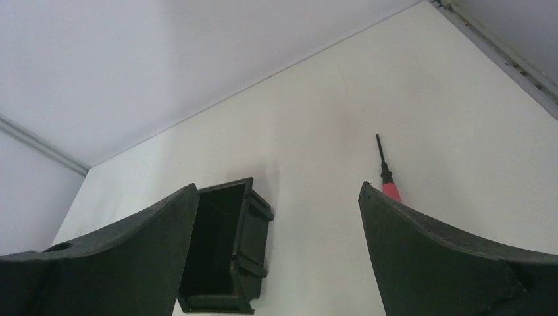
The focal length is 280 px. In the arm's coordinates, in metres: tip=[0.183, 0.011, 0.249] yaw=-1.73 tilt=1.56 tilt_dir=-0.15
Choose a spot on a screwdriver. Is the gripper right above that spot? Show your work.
Screwdriver: pixel (387, 176)
Spot straight below the gripper: (381, 289)
Offset right in the image ≈ 0.038 m
Offset up in the image ≈ 0.138 m
Image right, in the arm's axes = (cos(yaw), sin(yaw)) = (cos(-1.73), sin(-1.73)) = (-0.159, -0.987)
Image up, in the arm's axes = (-sin(yaw), cos(yaw)) = (0.987, -0.159)
Move = offset right × image right + offset up × image up = 0.038 × (-0.159, -0.987) + 0.138 × (0.987, -0.159) = (0.130, -0.059) m
Goal = tip + move = (0.183, 0.011) + (0.130, -0.059) = (0.313, -0.048) m
Length of the move = √(0.130² + (-0.059)²) = 0.143 m
Lined up (within 0.02 m)? 0.143 ≥ 0.02, so no
